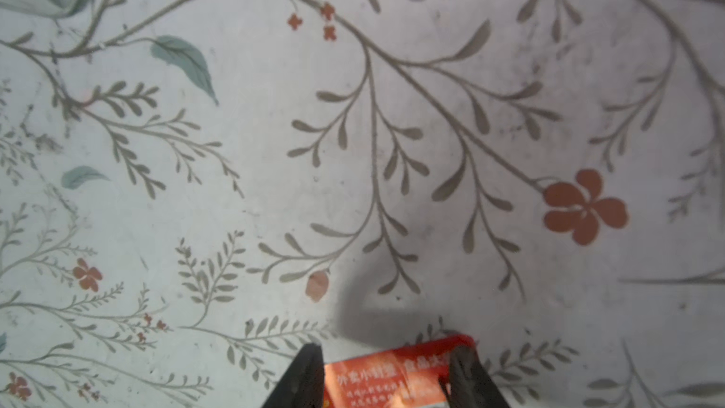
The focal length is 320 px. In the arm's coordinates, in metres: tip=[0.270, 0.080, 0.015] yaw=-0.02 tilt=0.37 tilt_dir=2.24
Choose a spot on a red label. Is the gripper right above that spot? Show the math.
Red label: pixel (387, 386)
Going straight down, the gripper lands at: (394, 345)
Gap right in the picture ~ -0.002 m
Gap up in the picture ~ -0.015 m
Picture right, in the arm's axes = (cos(yaw), sin(yaw)) = (cos(-0.02), sin(-0.02)) = (1.000, -0.020)
Picture up, in the arm's axes = (-sin(yaw), cos(yaw)) = (0.020, 1.000)
Move = gap right * picture right + gap up * picture up = -0.002 * (1.000, -0.020) + (-0.015) * (0.020, 1.000) = (-0.002, -0.015) m
Goal = tip + move = (0.270, 0.080) + (-0.002, -0.015) = (0.268, 0.065) m
Length of the move = sqrt((-0.002)**2 + (-0.015)**2) = 0.015 m
Lined up (within 0.02 m)? 0.015 < 0.02, so yes
